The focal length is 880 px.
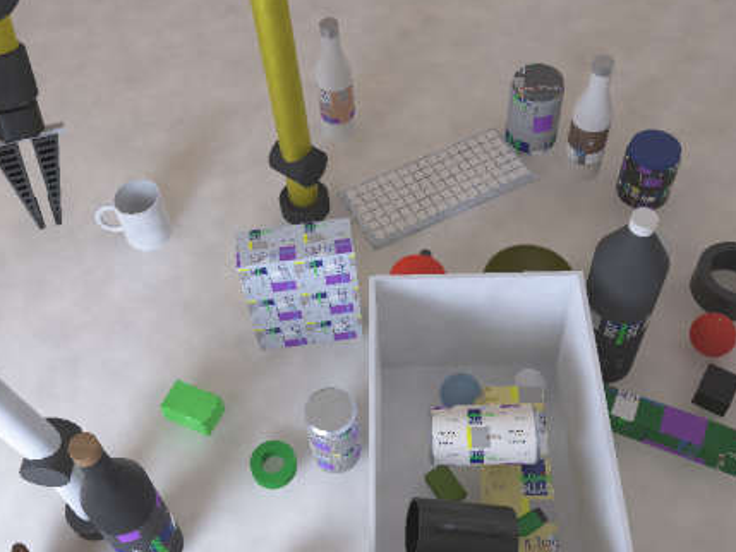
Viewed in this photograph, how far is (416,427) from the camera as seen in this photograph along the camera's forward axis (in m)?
1.21

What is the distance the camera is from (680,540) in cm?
110.7

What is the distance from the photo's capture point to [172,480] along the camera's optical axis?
3.870 feet

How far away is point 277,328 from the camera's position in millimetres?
1245

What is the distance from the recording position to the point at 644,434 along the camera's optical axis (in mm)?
1164

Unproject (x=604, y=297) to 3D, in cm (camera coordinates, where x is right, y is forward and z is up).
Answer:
(28.9, 108.3, -2.6)

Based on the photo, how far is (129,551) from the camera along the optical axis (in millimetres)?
1028

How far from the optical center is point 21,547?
3.515 feet

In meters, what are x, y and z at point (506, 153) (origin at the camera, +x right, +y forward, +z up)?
(0.232, 1.469, 0.205)

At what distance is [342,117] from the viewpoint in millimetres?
1483

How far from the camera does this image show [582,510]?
1097 mm

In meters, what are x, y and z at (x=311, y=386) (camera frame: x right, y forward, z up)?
(-0.080, 1.252, -0.156)

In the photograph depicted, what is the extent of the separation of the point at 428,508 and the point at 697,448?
40.3 cm
